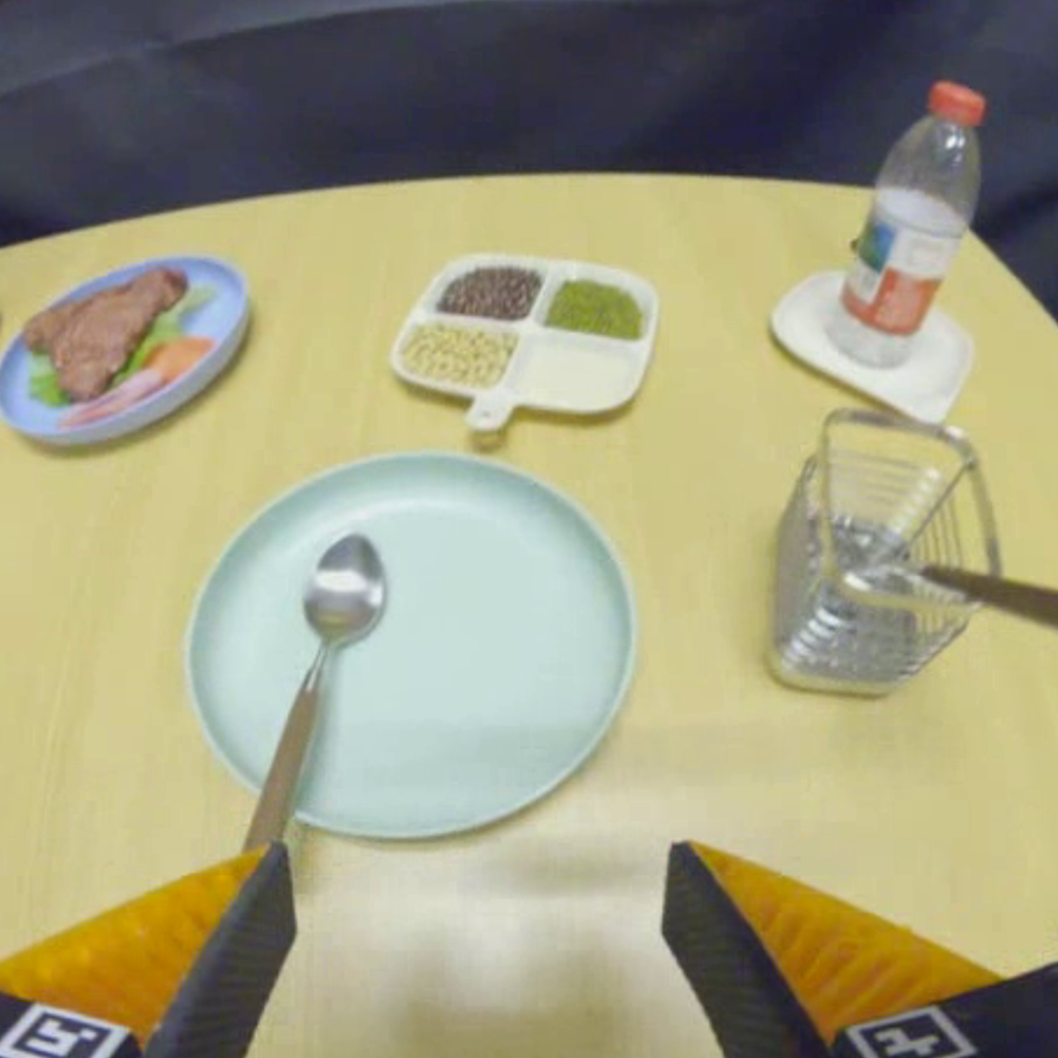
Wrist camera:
### Ignore everything else; how wide is the pale green plate? Use mm. No need to be exact.
206

### I'm trying to tell which is farther from the camera, the pale green plate or the white divided dish.
white divided dish

### Estimate the camera's range to the fork. Use mm. No need to be exact.
213

### Depth of the metal spoon from the viewer? Use mm. No need to be exact.
354

